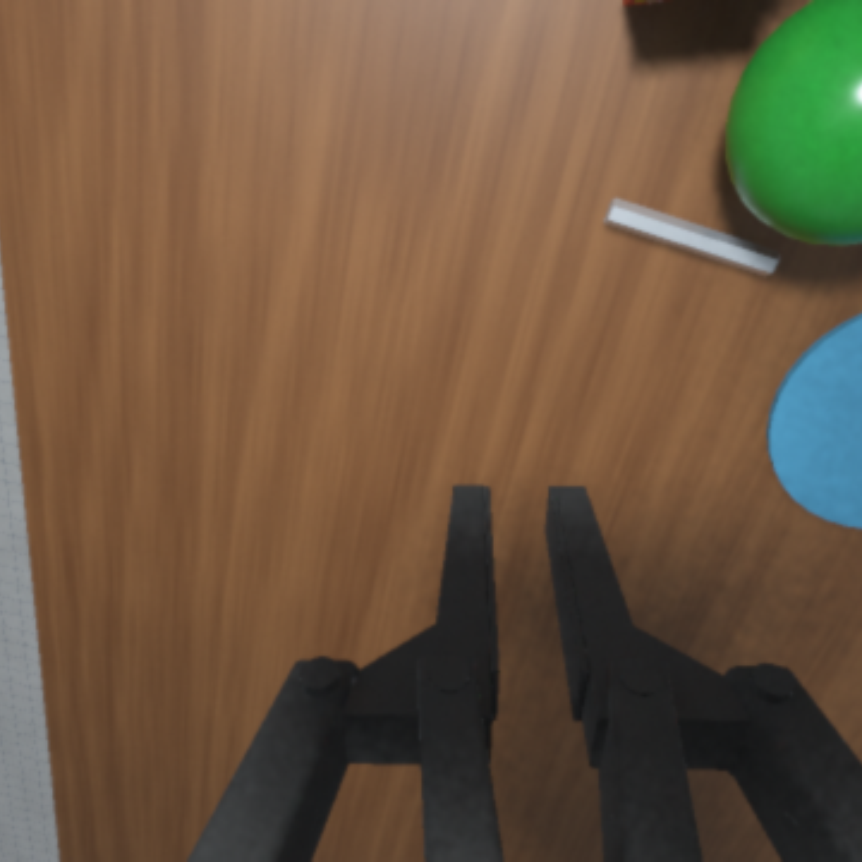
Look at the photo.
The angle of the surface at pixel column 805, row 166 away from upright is 51°.
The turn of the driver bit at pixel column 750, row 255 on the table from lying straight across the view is 16°.
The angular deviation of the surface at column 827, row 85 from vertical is 52°.
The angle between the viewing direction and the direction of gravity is 28°.
